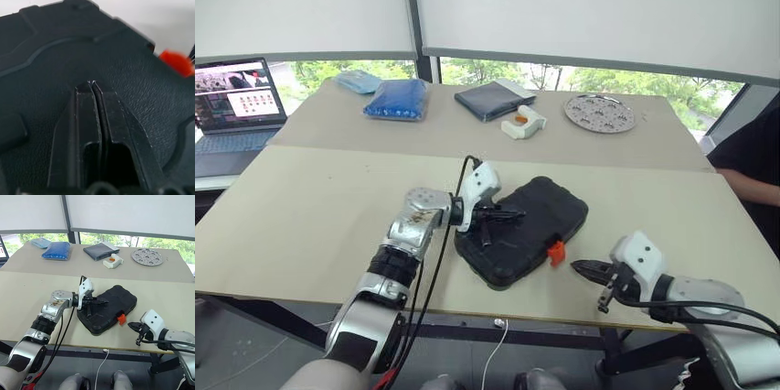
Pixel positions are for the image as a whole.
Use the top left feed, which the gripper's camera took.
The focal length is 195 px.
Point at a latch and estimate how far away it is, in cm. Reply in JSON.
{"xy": [177, 62], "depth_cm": 14.2}
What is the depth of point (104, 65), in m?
0.128
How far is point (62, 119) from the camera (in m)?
0.068
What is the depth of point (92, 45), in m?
0.145
